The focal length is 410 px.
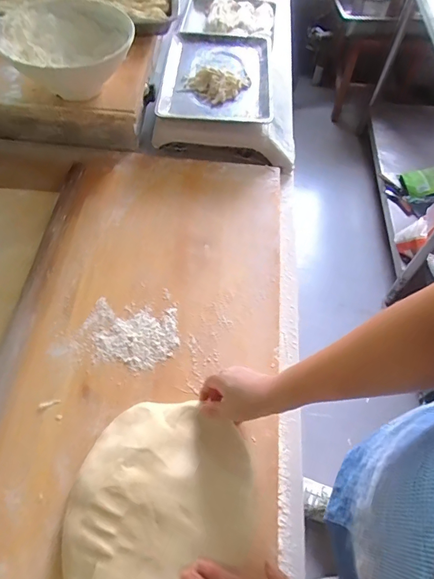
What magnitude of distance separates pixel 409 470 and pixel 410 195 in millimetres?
1404

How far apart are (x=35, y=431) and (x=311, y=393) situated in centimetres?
38.4

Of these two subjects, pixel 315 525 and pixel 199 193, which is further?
pixel 315 525

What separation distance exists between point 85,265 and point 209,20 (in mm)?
822

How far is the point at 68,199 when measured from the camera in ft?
2.46

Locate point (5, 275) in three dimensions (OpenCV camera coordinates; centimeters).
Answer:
(-34.8, -2.3, 66.8)

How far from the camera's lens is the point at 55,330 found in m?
0.64

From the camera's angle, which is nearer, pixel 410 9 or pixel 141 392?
pixel 141 392

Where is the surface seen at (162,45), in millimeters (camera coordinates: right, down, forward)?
(-133, -591, 984)

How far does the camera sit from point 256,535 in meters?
0.50

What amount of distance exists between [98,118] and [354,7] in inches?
57.77

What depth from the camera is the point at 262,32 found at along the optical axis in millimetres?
1086

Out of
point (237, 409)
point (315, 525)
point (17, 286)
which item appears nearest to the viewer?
point (237, 409)

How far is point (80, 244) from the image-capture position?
2.341 ft

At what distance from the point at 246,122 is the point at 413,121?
1442 millimetres

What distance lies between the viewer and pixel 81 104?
66.0cm

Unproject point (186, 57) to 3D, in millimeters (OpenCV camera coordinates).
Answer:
(-69, -517, 903)

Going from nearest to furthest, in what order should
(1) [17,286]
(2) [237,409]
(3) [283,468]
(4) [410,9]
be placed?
(2) [237,409] < (3) [283,468] < (1) [17,286] < (4) [410,9]

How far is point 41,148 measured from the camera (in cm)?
82.3

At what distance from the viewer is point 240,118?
81.8 cm

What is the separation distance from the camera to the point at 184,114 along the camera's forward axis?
32.10 inches

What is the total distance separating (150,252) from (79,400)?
288 mm

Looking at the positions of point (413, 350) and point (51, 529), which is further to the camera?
point (51, 529)
